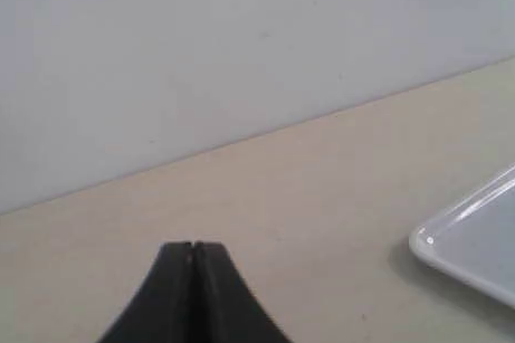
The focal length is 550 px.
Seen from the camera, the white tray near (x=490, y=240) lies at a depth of 16.6 inches.
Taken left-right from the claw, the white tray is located 8.9 inches to the right.
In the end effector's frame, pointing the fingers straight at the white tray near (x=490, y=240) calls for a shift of 8.9 inches to the right and 5.9 inches down.
